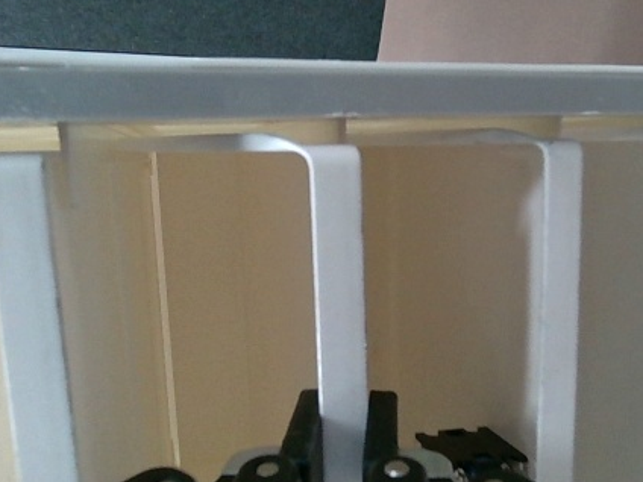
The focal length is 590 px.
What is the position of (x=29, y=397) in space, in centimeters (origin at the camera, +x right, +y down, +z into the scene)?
(-6.3, 3.4, 13.6)

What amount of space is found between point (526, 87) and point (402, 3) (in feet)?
1.414

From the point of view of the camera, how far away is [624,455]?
0.718 feet

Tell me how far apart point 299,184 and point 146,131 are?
9.0 cm

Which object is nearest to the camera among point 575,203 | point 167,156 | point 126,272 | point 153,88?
point 153,88

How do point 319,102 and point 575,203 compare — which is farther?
point 575,203

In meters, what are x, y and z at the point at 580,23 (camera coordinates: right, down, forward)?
(0.132, -0.112, 0.286)

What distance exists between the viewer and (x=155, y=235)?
0.236 meters

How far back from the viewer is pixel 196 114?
13.1cm

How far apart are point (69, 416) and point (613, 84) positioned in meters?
0.156

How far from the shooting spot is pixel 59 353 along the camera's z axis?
136 mm

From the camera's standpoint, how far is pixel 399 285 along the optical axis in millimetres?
232

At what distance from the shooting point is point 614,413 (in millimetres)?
213

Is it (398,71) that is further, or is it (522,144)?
(522,144)

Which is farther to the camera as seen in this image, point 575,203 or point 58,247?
point 575,203

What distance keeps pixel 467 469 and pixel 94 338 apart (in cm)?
12.4

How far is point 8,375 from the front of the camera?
0.135 metres

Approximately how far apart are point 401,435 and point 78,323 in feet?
0.476

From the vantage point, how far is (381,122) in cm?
15.0

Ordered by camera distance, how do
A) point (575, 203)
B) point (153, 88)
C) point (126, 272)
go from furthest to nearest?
point (126, 272) > point (575, 203) > point (153, 88)

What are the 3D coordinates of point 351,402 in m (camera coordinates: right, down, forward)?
(0.007, 0.039, 0.144)

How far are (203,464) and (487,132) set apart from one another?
194mm

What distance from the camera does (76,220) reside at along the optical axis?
14.5cm
